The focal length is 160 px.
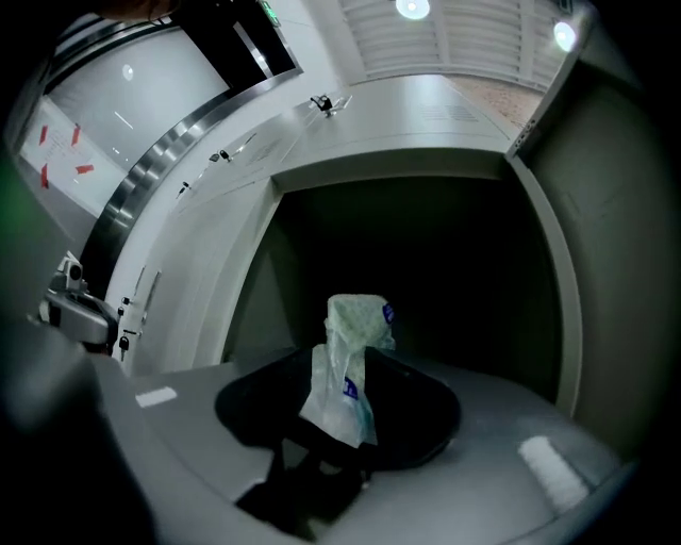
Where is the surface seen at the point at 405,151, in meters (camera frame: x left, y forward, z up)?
(-0.056, 0.116, 0.103)

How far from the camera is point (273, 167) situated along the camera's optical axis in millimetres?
182

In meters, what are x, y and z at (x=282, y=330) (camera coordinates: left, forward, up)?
(0.080, 0.205, -0.083)

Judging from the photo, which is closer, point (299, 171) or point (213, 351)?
point (213, 351)

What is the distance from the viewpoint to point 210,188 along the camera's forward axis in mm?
272

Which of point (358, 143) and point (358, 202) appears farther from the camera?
point (358, 202)

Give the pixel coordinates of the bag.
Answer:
(359,324)

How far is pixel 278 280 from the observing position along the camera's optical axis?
0.201 m

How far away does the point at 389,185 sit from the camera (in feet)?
0.483

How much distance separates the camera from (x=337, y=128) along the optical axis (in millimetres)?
178

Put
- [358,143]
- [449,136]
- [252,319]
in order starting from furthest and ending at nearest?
1. [252,319]
2. [358,143]
3. [449,136]

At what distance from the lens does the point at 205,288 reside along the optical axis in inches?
5.06

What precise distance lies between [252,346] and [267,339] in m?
0.023

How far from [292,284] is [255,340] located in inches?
3.49

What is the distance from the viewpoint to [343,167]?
14.3cm

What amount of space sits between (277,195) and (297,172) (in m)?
0.039

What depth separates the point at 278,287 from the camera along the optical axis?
201mm
